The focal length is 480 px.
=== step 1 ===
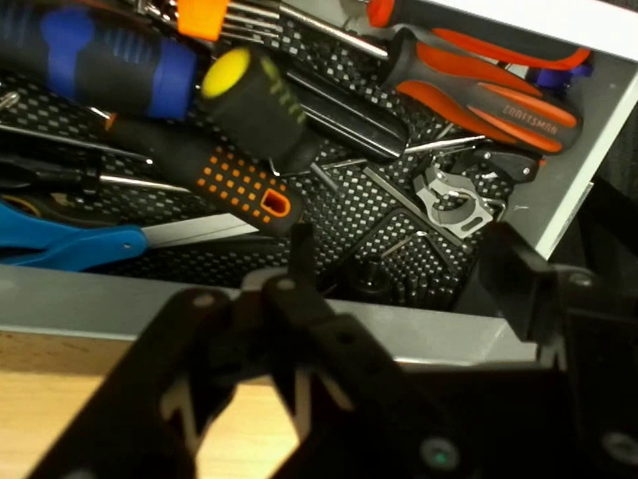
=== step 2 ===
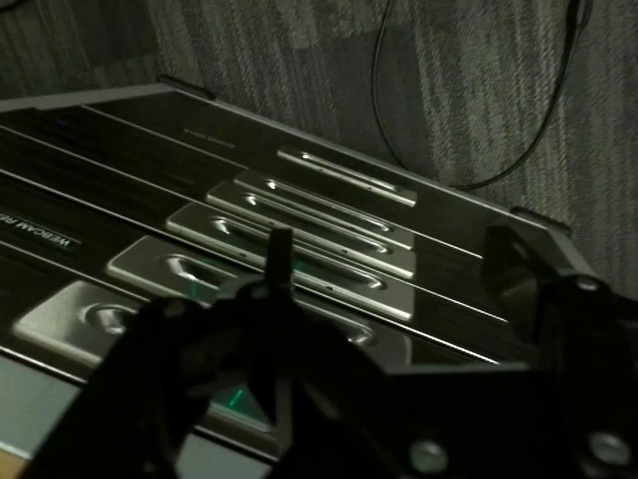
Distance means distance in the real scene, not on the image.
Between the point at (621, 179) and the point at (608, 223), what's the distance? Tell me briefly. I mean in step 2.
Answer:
roughly 9 centimetres
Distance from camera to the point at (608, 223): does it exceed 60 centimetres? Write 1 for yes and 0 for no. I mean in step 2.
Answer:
1
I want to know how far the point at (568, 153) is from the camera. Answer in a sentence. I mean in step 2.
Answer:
The camera is 93 centimetres from the point at (568, 153).
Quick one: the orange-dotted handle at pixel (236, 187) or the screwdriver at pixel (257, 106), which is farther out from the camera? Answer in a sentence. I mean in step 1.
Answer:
My answer is the orange-dotted handle.
